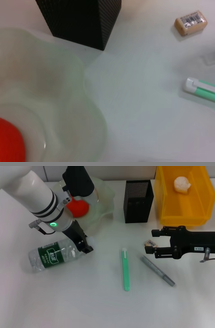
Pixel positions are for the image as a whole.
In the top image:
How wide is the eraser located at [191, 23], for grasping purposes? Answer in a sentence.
Edge to edge, the eraser located at [191, 23] spans 25mm.
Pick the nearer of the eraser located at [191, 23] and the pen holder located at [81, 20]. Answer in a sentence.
Depth-wise, of the eraser located at [191, 23] and the pen holder located at [81, 20], the nearer is the pen holder.
